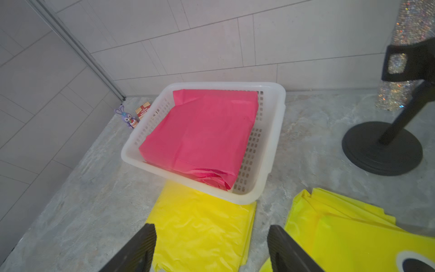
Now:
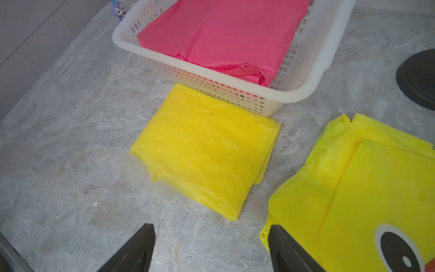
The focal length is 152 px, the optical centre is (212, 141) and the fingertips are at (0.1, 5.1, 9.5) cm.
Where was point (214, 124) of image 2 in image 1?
[202, 209]
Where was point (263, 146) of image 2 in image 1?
[244, 227]
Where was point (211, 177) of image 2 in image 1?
[203, 262]
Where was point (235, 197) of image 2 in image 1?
out of view
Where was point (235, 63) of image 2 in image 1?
[207, 169]
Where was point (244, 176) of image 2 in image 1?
[230, 259]
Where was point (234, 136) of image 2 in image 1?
[219, 218]
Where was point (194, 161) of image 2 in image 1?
[188, 247]
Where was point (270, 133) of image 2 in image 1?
[247, 214]
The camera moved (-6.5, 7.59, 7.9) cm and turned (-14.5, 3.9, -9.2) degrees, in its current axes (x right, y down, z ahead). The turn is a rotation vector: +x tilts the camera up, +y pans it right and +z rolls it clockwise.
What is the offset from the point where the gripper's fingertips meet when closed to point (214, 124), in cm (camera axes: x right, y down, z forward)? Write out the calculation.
In image 1: (202, 209)
Lens distortion: small, but non-square pixels can throw off triangulation
Estimated depth ≈ 28.5 cm
Right of the camera ≈ 0.5 cm
Down from the camera ≈ -2.9 cm
From the fingertips = (right, down, depth) - fingertips = (0.5, -2.9, 28.5) - (0.1, 5.1, 9.5) = (0.4, -8.0, 19.0) cm
Between the fingers? no
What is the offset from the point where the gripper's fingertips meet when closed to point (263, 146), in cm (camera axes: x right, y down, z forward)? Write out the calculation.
In image 1: (244, 227)
Lens distortion: small
Without the rotation = (244, 227) rotated by (14.5, -3.9, 9.2) degrees = (221, 184)
Parallax in x = 221 - 263 = -42 px
Pixels from centre = 221 - 212 = 9 px
Depth = (focal length · move right - pixels from centre · move ahead) / parallax = (152 · (-6.5) - 9 · 7.9) / (-42) = (-988 - 71.1) / (-42) = -1059.1 / (-42) = 25.2 cm
Right of the camera = (x - centre x) · depth / focal length = (263 - 212) · 25.2 / 152 = 8.5 cm
Down from the camera = (y - centre y) · depth / focal length = (146 - 141) · 25.2 / 152 = 0.8 cm
From the fingertips = (right, down, depth) - fingertips = (8.5, 0.8, 25.2) - (0.1, 5.1, 9.5) = (8.4, -4.3, 15.7) cm
Between the fingers? no
